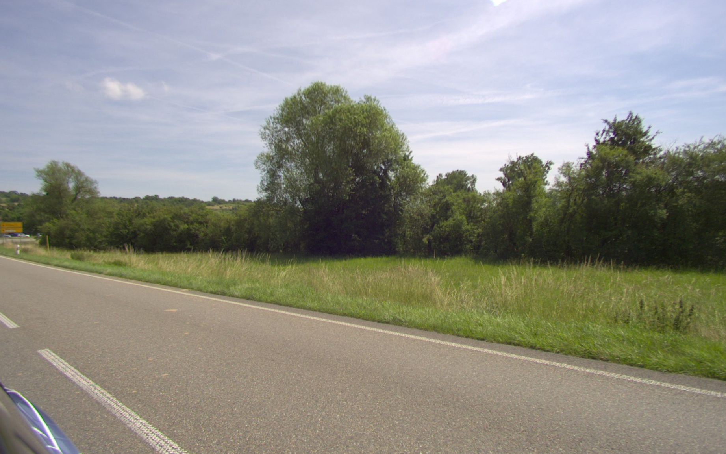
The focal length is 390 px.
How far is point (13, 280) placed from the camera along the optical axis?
1487 cm

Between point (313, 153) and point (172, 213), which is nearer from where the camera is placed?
point (313, 153)

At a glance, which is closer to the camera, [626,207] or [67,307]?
[67,307]

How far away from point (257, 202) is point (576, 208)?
2672 cm

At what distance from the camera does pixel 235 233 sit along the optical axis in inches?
1821

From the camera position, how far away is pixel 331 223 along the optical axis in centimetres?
3340

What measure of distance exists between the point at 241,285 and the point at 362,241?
924 inches

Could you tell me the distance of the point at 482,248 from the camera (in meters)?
29.4

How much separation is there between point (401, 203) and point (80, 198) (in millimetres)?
74630

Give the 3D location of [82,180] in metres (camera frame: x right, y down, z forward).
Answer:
(-55.04, -8.94, 75.68)

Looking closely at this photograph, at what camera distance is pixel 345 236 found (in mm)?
34762

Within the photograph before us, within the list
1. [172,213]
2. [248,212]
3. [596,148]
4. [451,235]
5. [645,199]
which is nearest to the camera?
[645,199]

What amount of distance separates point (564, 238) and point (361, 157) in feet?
54.9

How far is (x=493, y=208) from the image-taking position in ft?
97.0

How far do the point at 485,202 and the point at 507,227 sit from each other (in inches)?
139

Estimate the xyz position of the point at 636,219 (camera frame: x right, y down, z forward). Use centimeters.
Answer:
(1579, -43, 2309)

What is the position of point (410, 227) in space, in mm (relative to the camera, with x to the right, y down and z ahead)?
(4366, 71, 35975)

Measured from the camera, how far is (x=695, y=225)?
2103cm

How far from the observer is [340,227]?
3327 centimetres

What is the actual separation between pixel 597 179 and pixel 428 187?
41.4 feet

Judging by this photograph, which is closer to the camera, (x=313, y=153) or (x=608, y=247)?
(x=608, y=247)

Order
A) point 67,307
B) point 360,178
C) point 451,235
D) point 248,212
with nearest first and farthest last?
point 67,307 < point 451,235 < point 360,178 < point 248,212

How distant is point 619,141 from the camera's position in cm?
2506
